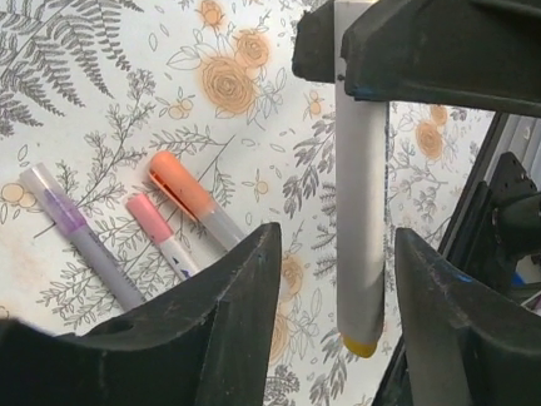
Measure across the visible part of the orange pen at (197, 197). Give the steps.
True size ≈ 1.8 cm
Endpoints: (184, 211), (205, 190)
Size in pixels = sqrt((205 - 184)^2 + (211 - 190)^2) = 30 px
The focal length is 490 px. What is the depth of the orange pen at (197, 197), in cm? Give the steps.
Depth = focal length * true size / size in pixels = 490 * 1.8 / 30 = 29.4 cm
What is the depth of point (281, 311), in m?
0.332
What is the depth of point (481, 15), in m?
0.113
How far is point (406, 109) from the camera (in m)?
0.478
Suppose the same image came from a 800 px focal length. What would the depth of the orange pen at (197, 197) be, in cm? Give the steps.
Depth = focal length * true size / size in pixels = 800 * 1.8 / 30 = 48.0 cm
